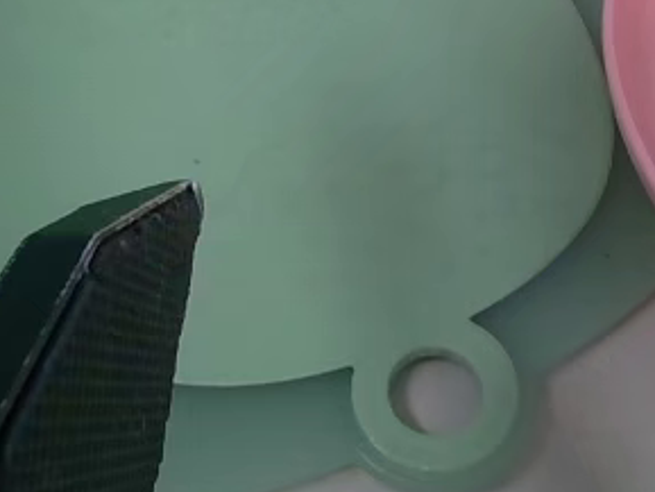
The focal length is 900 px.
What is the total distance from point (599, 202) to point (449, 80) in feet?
0.167

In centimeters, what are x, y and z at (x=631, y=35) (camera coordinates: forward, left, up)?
(21.8, -7.7, 5.3)

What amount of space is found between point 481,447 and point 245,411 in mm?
48

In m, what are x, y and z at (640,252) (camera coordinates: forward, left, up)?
(0.202, -0.072, -0.002)

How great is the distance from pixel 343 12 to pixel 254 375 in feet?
0.350

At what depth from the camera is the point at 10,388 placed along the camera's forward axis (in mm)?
64

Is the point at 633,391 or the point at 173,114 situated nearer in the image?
the point at 633,391

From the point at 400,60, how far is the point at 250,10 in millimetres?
45

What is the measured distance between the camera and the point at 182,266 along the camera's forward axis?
3.84 inches

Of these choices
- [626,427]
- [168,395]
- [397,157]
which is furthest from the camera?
[397,157]

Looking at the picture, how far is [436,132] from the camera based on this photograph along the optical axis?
0.221 metres

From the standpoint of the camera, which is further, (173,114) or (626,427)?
(173,114)

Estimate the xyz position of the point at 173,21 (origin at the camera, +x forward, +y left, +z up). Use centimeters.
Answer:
(24.6, 4.2, 6.2)

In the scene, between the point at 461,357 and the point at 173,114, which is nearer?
the point at 461,357

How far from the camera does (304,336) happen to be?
0.641ft

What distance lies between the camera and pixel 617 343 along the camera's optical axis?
7.56 inches

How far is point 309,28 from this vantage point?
0.242 metres

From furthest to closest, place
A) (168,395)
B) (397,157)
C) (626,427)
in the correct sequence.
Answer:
(397,157) > (626,427) > (168,395)

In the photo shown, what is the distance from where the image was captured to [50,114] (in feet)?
0.757

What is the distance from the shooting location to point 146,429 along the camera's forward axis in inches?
3.43

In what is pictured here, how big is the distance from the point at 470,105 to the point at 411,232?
41mm

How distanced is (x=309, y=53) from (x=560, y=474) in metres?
0.124

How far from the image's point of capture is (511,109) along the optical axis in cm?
22.3
